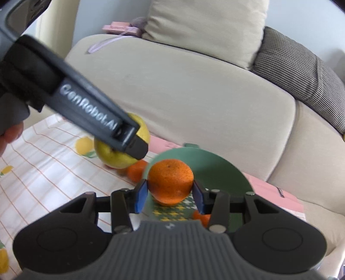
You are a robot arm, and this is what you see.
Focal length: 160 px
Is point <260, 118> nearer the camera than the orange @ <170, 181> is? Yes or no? no
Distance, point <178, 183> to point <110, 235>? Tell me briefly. From point <178, 183> to point <110, 235> it is 8 centimeters.
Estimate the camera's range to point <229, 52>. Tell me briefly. The camera sees point <229, 52> at a depth of 44 centimeters.
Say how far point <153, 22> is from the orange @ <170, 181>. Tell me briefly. From point <153, 22> to the orange @ <170, 181> it is 58 centimeters.
